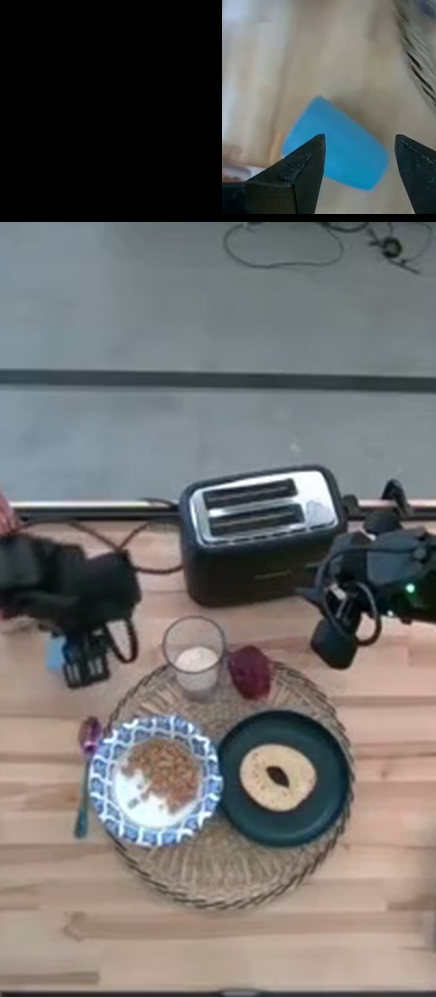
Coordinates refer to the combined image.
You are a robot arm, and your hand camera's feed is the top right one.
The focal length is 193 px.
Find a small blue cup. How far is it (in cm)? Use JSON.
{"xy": [336, 146], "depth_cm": 19.2}
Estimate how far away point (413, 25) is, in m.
0.219
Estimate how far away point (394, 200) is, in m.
0.253
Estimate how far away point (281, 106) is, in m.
0.267
